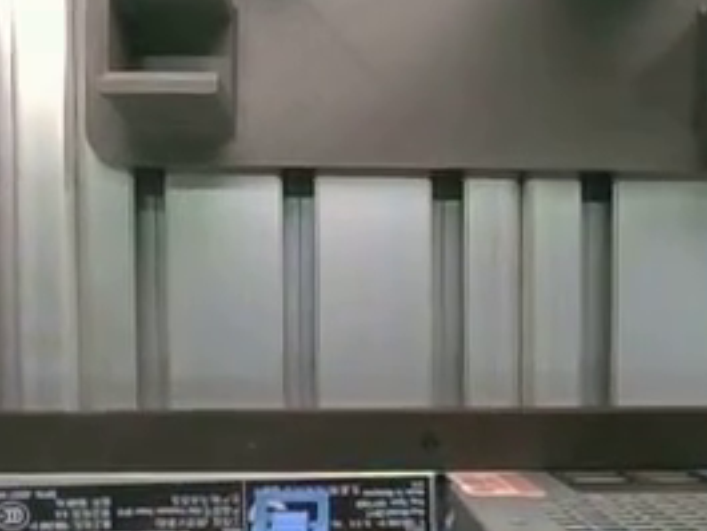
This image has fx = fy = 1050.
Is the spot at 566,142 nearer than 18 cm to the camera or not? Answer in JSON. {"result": false}
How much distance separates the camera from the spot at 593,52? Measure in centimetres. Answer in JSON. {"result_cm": 28.5}
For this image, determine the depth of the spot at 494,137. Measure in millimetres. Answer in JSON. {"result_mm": 283}
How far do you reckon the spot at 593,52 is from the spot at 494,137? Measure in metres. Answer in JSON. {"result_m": 0.034}
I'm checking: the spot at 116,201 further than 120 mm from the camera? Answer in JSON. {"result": true}
